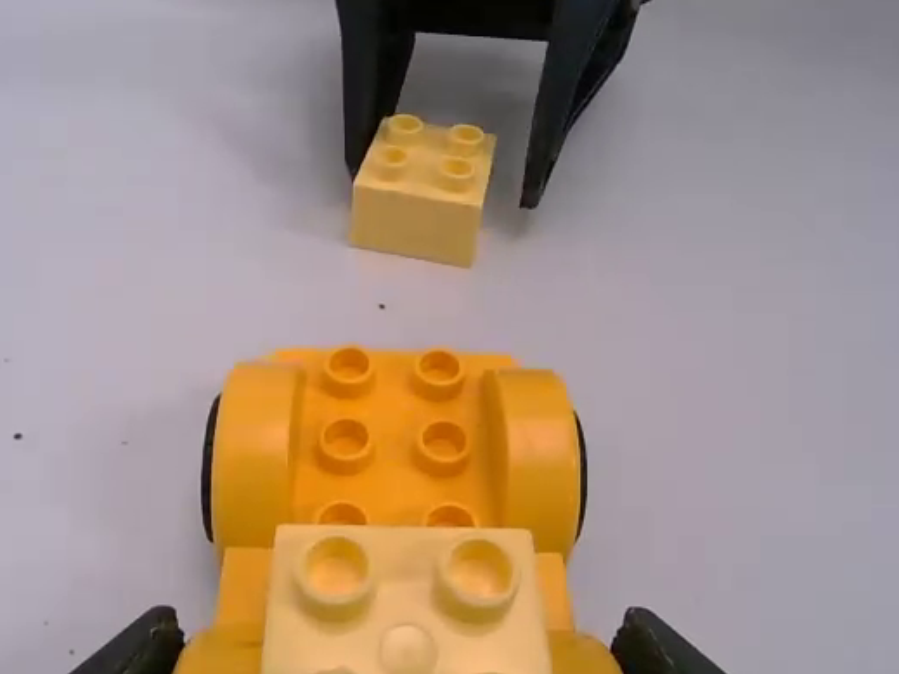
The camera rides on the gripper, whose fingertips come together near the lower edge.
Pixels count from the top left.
gripper-frame in-plane end effector move to the car at column 394, row 423 - Right by 1mm, then up by 18mm.
TCP approach distance the car at column 394, row 423 - 34mm.
